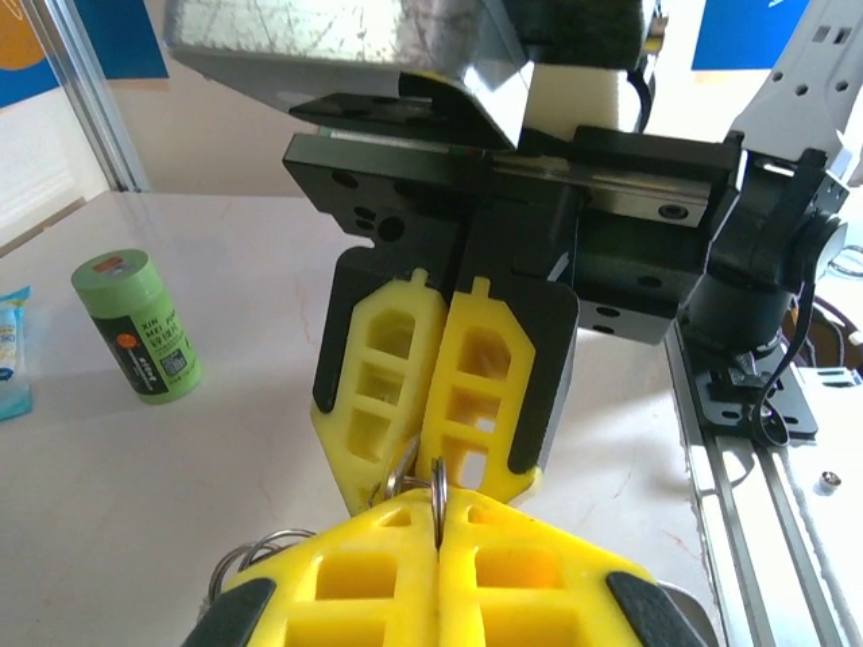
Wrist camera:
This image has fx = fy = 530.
Input: How far to the left or right of where the gripper is pointing is the blue packet? In inches, please. Roughly is fine. Leave out the unit. Positive means right.
Output: -13
Input: To grab the green cylinder, do I steer left or right?
Output: left
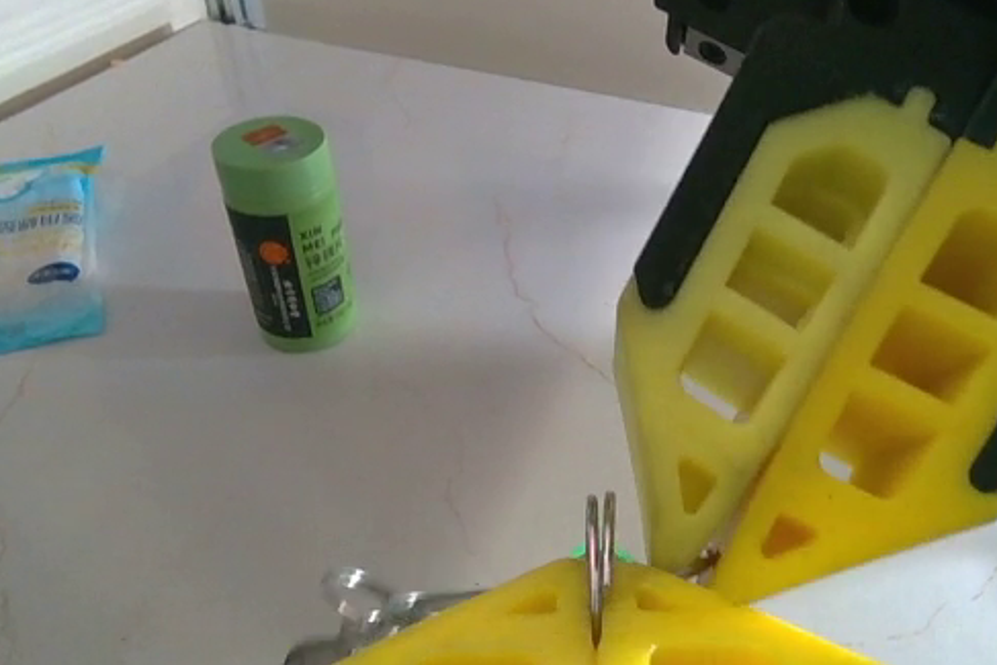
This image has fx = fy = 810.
Input: How far to the left or right of where the gripper is pointing is the green cylinder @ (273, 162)? In inches, please. Roughly is fine. Leave out the unit. Count right as positive.
Output: -5
Input: To grab the blue packet, do I steer left or right?
Output: left
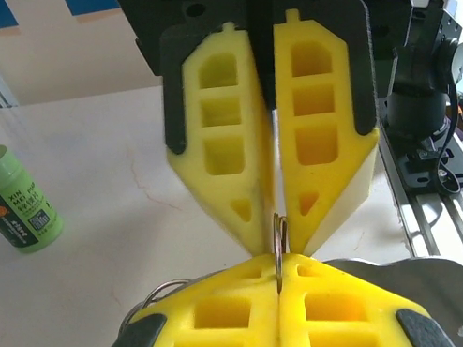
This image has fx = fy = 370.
Input: How far to the left or right of where the gripper is pointing is the green cylinder? In inches, please. Roughly is fine. Leave out the unit. Positive means right.
Output: -10
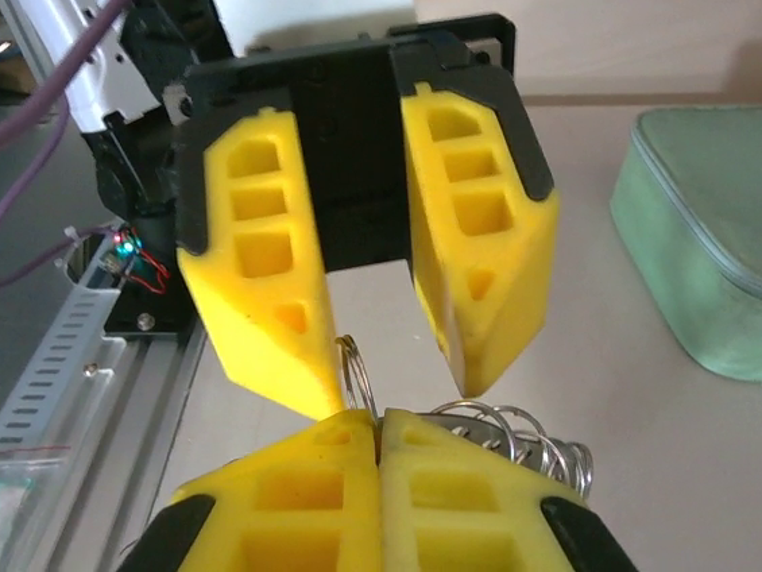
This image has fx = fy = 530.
Input: How far to the left or right of where the gripper is pointing is the mint green case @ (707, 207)? In inches, please. Roughly is fine. Leave out the unit. Count right as positive.
Output: 9
